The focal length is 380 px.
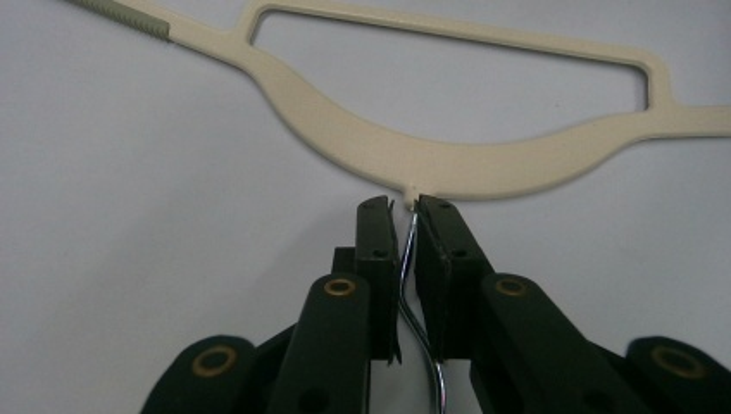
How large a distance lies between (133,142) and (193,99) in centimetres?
2.5

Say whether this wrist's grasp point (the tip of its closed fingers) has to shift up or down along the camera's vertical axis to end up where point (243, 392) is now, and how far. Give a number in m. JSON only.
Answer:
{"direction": "down", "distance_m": 0.019}

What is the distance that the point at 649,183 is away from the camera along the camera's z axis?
118mm

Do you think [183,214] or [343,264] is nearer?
[343,264]

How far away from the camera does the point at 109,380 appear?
99 mm

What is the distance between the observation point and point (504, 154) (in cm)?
12.1

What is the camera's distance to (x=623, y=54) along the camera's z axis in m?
0.134

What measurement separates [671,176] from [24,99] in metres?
0.220

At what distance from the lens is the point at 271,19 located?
0.143 meters

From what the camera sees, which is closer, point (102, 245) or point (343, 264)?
point (343, 264)

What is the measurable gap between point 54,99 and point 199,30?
0.056m

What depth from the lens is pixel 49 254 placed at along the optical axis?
111mm

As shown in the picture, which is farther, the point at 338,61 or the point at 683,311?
the point at 338,61

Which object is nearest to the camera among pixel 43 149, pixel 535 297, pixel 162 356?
pixel 535 297

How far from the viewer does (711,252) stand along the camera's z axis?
110mm

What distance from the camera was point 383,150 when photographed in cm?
12.1

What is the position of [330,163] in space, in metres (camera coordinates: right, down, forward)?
(-0.012, -0.014, 0.121)

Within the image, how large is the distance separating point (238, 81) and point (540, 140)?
106 mm

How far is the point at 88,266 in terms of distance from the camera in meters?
0.110

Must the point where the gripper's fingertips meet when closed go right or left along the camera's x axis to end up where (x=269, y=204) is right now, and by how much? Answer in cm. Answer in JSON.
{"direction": "left", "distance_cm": 3.9}

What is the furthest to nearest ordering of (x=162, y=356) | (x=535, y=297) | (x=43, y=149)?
(x=43, y=149) → (x=162, y=356) → (x=535, y=297)

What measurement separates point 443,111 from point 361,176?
38mm

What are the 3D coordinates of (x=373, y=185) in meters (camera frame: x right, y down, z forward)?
(0.002, -0.007, 0.119)

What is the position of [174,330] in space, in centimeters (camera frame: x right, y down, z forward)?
(-5.3, 3.4, 10.3)

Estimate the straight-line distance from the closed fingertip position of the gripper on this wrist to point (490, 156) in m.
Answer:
0.039

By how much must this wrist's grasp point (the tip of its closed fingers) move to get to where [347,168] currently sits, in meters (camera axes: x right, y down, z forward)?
(-0.016, -0.020, 0.006)

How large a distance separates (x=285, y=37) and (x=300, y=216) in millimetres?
72
